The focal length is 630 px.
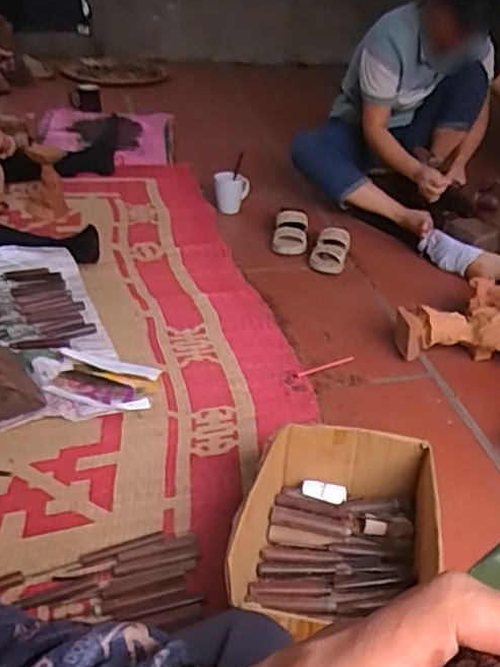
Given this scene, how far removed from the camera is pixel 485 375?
1.307 metres

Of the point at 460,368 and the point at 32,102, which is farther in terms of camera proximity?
the point at 32,102

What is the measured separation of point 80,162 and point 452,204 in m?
1.132

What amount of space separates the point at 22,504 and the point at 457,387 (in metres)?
0.877

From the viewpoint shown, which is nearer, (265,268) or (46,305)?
(46,305)

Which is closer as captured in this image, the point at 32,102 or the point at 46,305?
the point at 46,305

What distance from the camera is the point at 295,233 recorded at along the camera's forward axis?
1715 millimetres

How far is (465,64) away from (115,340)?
117.7 cm

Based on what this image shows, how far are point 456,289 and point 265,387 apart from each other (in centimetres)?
65.8

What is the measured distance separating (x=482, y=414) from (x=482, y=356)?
4.88 inches

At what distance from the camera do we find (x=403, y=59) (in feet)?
5.652

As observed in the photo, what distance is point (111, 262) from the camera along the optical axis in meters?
1.574

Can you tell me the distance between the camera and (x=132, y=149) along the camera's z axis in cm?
228.9

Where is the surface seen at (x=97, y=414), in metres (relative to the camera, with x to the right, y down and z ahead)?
(-0.265, 0.144, 1.130)

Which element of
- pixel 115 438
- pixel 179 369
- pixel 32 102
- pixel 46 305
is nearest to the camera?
pixel 115 438

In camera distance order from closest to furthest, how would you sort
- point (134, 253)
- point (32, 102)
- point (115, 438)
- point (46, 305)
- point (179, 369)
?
1. point (115, 438)
2. point (179, 369)
3. point (46, 305)
4. point (134, 253)
5. point (32, 102)

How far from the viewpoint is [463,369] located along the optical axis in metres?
1.317

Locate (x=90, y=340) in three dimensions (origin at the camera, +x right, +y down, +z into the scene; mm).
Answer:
(-318, 18, 1324)

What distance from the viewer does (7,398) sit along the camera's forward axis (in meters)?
1.103

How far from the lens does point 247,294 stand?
148.2 centimetres

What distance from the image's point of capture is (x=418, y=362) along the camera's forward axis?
130.4 centimetres

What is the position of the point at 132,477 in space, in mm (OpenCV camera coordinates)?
(-188, 234, 1025)

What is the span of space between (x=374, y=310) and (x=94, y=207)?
34.30 inches
